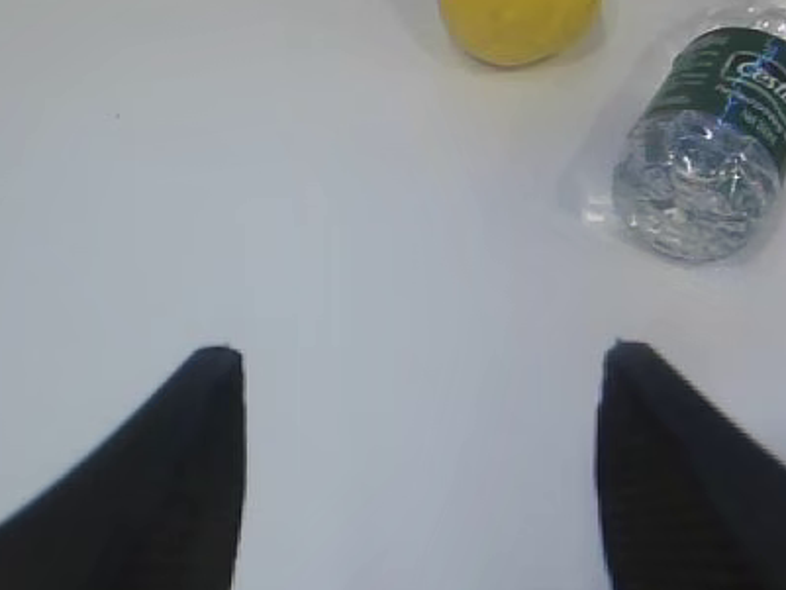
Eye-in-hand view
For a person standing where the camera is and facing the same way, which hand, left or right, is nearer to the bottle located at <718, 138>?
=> right
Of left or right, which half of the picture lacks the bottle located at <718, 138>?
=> left
